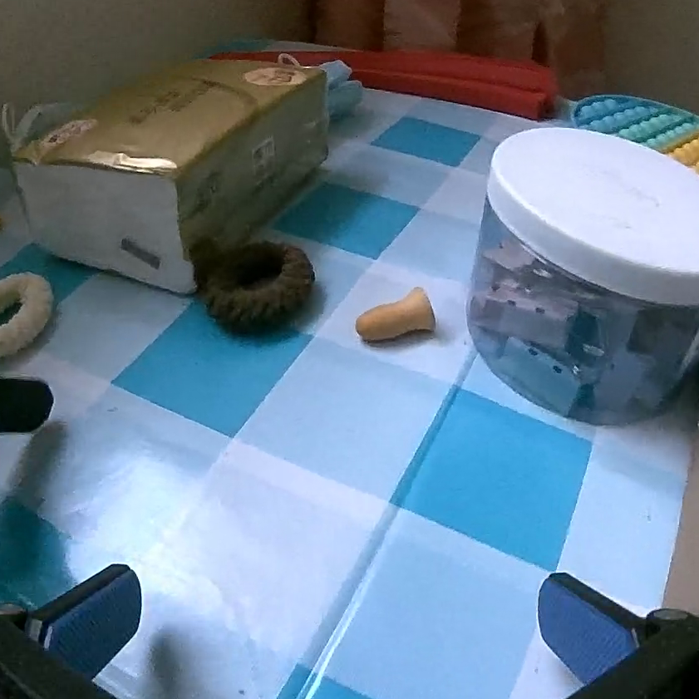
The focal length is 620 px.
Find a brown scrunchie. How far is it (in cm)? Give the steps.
Pixel: (254, 287)
Edges: (202, 299), (314, 276)
Apparent span = √((314 − 202)² + (299 − 276)²) = 114 px
Physical span ≈ 4.3 cm
Depth = focal length × physical span ÷ apparent span = 620 × 4.3 ÷ 114 = 23.4 cm
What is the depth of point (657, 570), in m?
0.169
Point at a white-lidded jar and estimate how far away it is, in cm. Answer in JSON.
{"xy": [610, 264], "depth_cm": 15.9}
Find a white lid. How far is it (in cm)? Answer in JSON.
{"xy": [605, 208], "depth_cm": 17.2}
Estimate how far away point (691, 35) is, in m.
0.757
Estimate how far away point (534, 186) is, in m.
0.177
